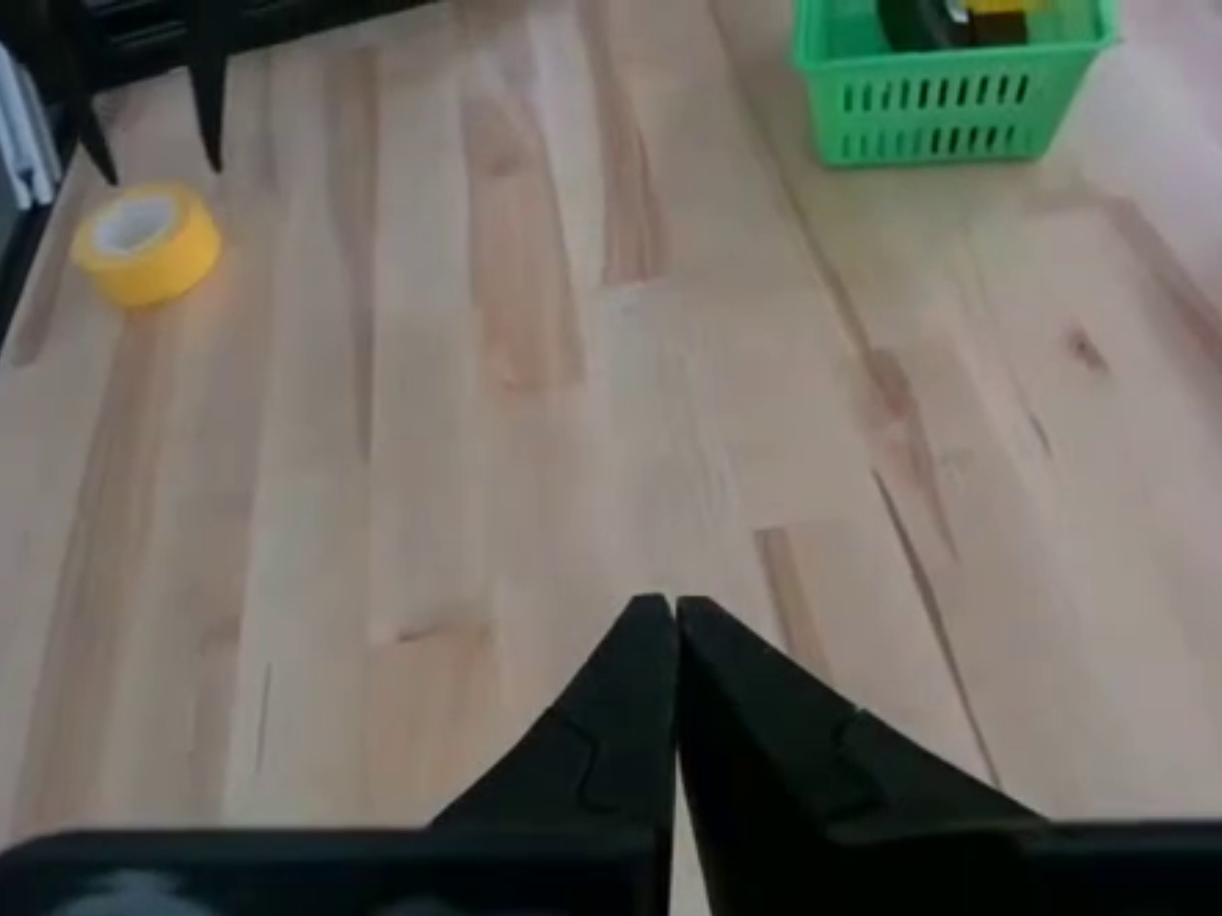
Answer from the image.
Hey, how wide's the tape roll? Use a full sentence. Edge to edge, the tape roll spans 59 mm.
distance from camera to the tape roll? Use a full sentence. The tape roll has a depth from the camera of 406 mm.
